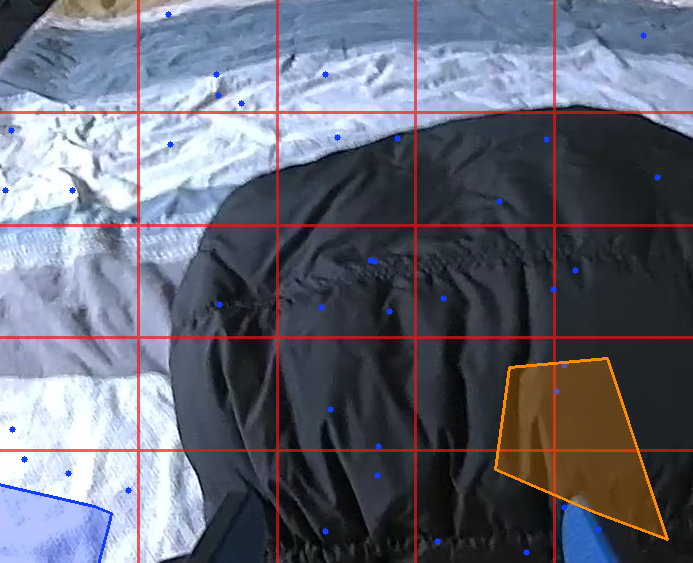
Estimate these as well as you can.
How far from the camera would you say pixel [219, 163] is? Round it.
roughly 70 cm
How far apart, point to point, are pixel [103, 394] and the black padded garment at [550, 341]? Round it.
roughly 37 cm
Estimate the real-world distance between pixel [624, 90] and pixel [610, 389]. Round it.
roughly 61 cm
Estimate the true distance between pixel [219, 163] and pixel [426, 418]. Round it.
roughly 49 cm
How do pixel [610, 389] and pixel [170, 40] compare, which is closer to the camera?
pixel [610, 389]
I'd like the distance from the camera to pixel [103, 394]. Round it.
roughly 48 cm
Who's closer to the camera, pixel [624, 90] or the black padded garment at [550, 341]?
the black padded garment at [550, 341]
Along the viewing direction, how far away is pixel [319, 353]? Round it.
roughly 32 cm
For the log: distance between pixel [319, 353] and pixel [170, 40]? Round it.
roughly 89 cm
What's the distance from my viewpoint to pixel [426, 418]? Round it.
roughly 29 cm
